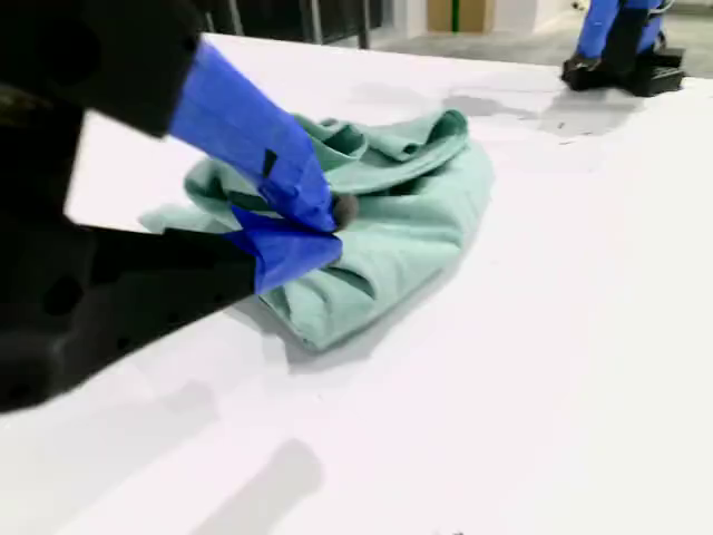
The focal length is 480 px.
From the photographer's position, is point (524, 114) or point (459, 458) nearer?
point (459, 458)

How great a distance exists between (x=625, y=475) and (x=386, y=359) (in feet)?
0.235

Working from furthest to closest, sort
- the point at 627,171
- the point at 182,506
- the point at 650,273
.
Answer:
the point at 627,171, the point at 650,273, the point at 182,506

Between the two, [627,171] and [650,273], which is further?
[627,171]

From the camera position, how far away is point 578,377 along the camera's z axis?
5.79 inches

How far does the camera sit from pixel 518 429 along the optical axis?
132 mm

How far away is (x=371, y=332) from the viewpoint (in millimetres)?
167

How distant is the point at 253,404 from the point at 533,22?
2401mm

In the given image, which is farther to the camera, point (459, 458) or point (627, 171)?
point (627, 171)

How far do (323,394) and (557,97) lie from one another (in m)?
0.358

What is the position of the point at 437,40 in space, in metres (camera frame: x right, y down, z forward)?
(0.252, -1.088, 2.207)

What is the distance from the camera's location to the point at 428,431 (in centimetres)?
13.2

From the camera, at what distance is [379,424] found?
135 millimetres

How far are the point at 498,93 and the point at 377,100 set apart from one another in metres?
0.106

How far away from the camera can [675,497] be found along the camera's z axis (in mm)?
115

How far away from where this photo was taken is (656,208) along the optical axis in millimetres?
236

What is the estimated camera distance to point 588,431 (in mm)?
131

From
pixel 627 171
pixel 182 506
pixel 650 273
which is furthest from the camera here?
pixel 627 171

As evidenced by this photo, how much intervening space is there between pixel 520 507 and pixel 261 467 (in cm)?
6.5

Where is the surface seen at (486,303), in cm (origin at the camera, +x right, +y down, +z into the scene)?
(3.9, 1.9, 17.8)

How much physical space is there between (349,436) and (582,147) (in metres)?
0.256

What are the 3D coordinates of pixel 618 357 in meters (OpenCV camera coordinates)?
(0.075, 0.034, 0.154)

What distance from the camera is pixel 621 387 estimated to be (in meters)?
0.144
